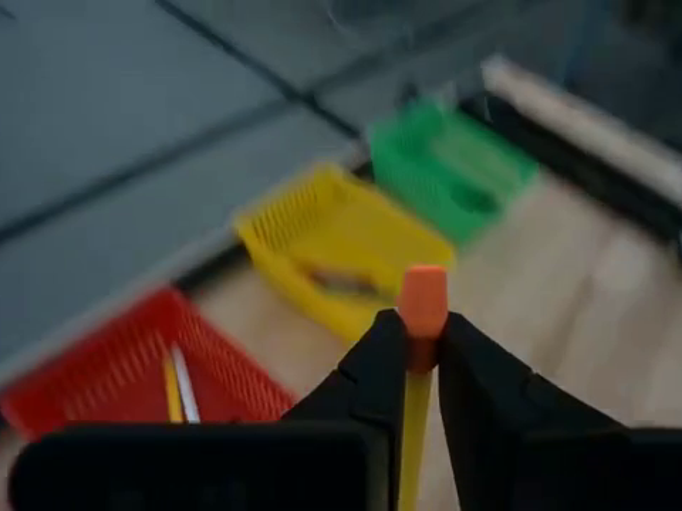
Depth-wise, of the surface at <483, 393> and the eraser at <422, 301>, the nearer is the surface at <483, 393>.
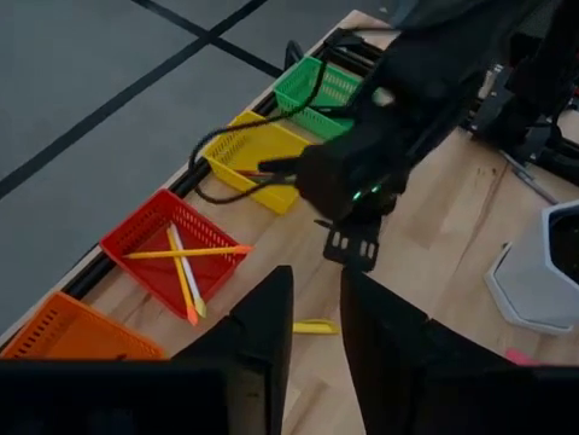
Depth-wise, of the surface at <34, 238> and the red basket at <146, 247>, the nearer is the red basket at <146, 247>.
